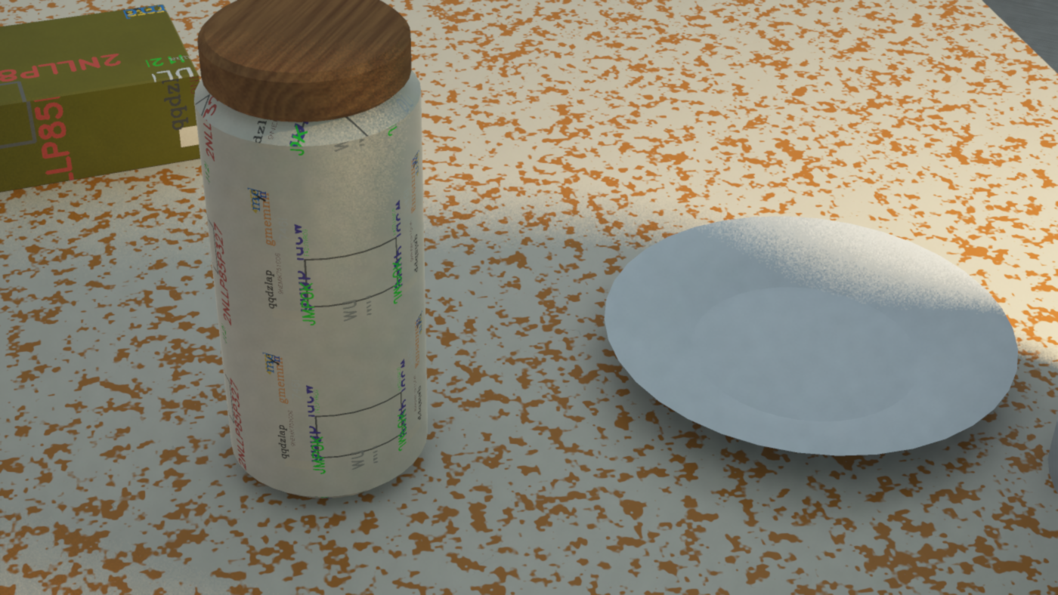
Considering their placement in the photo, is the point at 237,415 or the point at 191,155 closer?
the point at 237,415

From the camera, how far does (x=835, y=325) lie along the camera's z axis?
60.7 cm

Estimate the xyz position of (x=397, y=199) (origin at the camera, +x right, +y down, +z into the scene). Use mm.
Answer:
(-38, -28, 474)

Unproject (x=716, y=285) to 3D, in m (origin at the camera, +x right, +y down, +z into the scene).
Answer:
(0.071, -0.005, 0.621)

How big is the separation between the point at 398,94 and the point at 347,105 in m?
0.022

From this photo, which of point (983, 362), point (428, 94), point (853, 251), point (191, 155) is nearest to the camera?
point (983, 362)

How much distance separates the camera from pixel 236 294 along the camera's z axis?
0.486 m

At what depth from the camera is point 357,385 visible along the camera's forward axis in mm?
499

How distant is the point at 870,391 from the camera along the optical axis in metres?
0.574

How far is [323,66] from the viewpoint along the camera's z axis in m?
0.444

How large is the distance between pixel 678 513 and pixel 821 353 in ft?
0.328

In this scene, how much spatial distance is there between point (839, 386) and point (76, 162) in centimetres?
32.9

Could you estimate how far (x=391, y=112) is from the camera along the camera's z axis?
460mm

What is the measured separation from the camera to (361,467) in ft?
1.697

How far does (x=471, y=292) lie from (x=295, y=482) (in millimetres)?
135

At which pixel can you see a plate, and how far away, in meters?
(811,335), 0.601 meters

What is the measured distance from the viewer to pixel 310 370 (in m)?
0.492

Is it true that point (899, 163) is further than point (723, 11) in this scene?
No
